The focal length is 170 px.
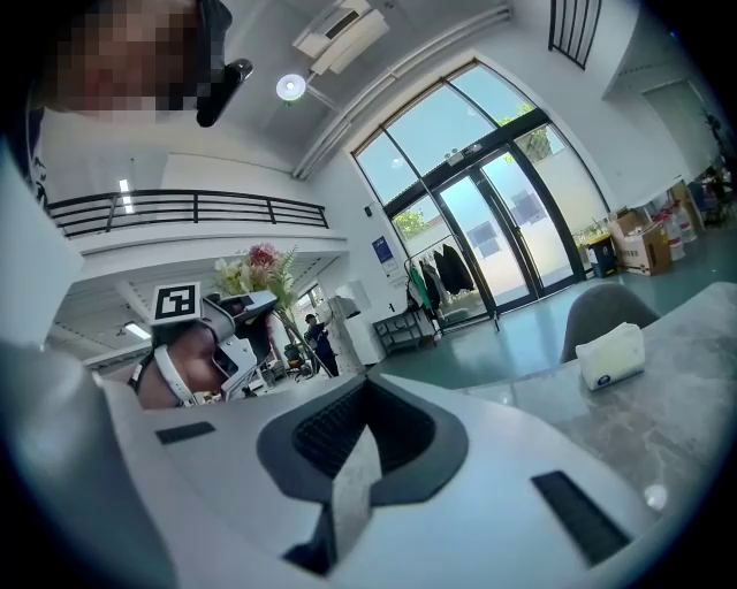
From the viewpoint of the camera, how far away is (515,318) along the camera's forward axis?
7.174 feet

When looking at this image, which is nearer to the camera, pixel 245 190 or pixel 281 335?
pixel 245 190

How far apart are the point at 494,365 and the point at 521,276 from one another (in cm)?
176.5

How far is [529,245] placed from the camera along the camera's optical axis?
214.5 centimetres

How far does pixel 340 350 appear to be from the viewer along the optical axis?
408.9 centimetres

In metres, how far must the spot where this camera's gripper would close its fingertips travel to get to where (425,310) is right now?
3.109

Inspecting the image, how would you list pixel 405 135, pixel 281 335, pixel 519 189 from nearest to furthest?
1. pixel 519 189
2. pixel 405 135
3. pixel 281 335

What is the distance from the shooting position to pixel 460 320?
302.2 cm

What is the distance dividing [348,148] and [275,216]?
7.997 ft

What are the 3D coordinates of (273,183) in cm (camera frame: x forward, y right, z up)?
(329.8, -215.3, 253.8)

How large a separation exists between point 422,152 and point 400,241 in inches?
72.71

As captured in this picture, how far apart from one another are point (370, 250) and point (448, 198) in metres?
1.795

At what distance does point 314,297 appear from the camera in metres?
5.387

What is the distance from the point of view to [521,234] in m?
2.191

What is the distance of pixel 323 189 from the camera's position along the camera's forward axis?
4018 millimetres

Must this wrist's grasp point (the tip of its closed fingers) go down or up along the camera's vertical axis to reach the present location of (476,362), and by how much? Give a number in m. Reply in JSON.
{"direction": "down", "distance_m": 0.714}

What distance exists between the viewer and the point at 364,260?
144.58 inches

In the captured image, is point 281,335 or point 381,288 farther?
point 281,335

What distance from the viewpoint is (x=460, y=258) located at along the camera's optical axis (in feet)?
8.026

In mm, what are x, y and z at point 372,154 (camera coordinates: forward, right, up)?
(3371, 89, 3207)

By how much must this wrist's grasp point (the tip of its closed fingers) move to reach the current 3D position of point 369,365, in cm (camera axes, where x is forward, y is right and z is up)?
(341.2, 1.6, -141.2)

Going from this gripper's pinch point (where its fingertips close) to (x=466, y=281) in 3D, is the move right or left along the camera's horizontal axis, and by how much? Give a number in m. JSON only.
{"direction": "right", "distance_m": 1.477}

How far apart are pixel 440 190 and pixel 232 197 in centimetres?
371.2

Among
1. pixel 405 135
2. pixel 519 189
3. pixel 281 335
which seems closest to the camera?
pixel 519 189

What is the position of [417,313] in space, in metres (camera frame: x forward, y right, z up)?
(3.184, 0.907, -0.339)

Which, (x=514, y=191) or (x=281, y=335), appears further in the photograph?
(x=281, y=335)

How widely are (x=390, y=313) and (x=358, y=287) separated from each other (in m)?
0.914
